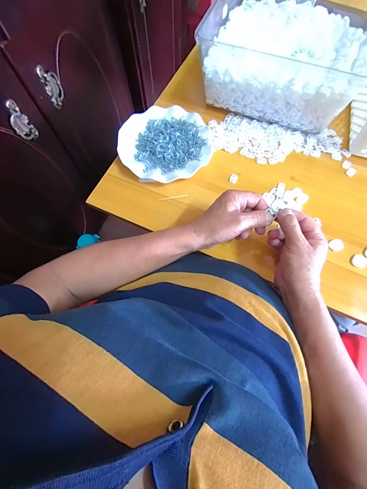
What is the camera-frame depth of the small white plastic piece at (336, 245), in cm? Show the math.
Opposite edges: (328, 245), (344, 245)
Real size parallel to the image plane ≈ 2.7 cm
Size in pixels = 344 − 328 = 16 px
Focal length ≈ 240 px
Distance from the camera = focal length × real size ÷ size in pixels = 240 × 2.7 ÷ 16 = 40.5 cm
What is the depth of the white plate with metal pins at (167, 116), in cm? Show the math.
Opposite edges: (116, 148), (212, 148)
Real size parallel to the image plane ≈ 19.5 cm
Size in pixels = 212 − 116 = 96 px
Distance from the camera = focal length × real size ÷ size in pixels = 240 × 19.5 ÷ 96 = 48.8 cm
